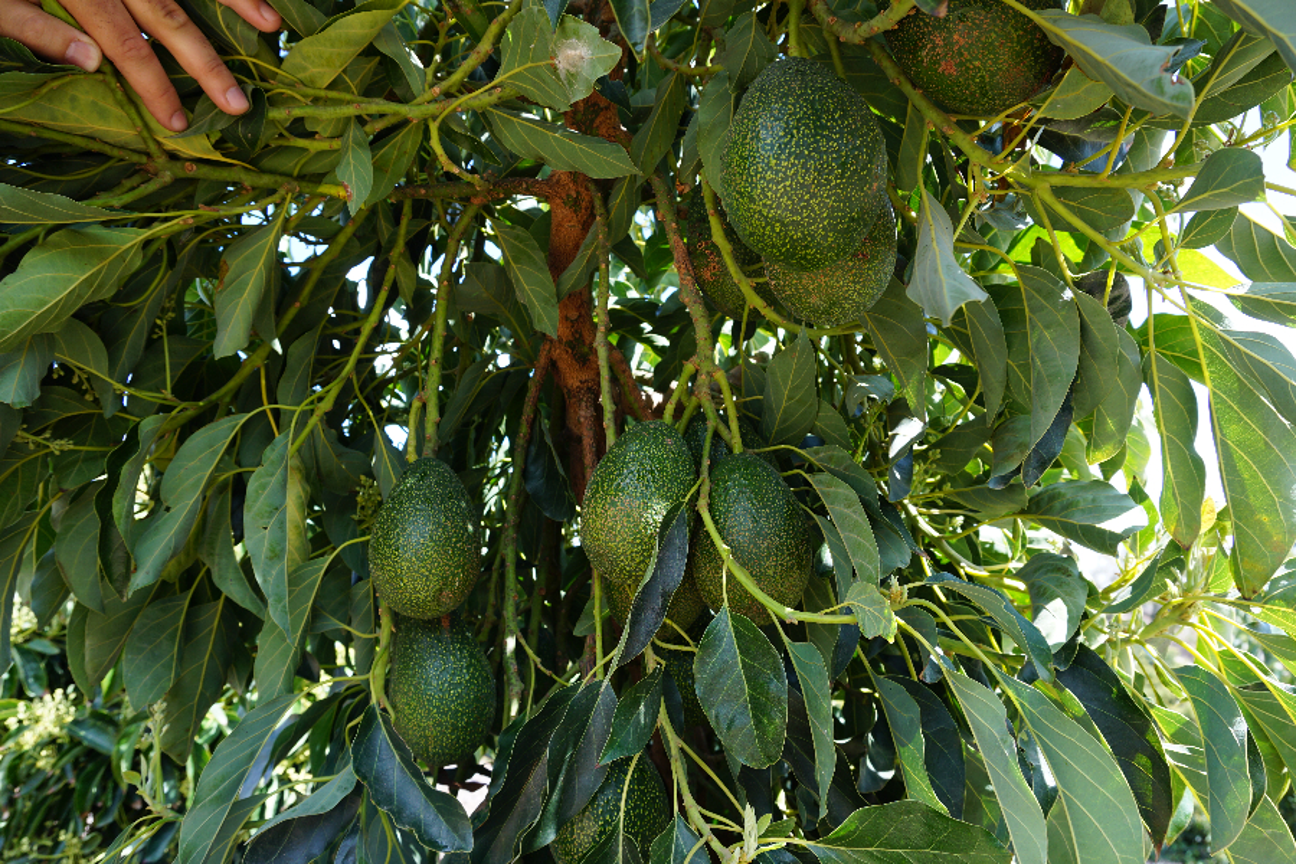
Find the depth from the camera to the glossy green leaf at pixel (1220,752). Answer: About 23.4 inches.
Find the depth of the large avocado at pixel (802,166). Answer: About 20.3 inches.
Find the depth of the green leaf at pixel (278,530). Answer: About 25.2 inches.
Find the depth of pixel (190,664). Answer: About 30.7 inches.
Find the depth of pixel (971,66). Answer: About 19.9 inches.
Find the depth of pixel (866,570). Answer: About 20.1 inches.
